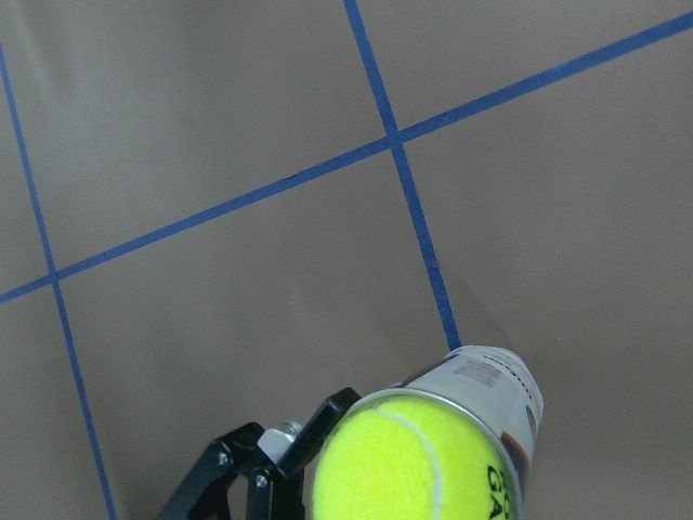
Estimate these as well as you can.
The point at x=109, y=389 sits 51.6 centimetres from the camera.
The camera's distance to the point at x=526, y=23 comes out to 35.1 centimetres.
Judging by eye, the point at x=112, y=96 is 49.4 centimetres from the camera.
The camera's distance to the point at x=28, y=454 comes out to 56.7 centimetres.
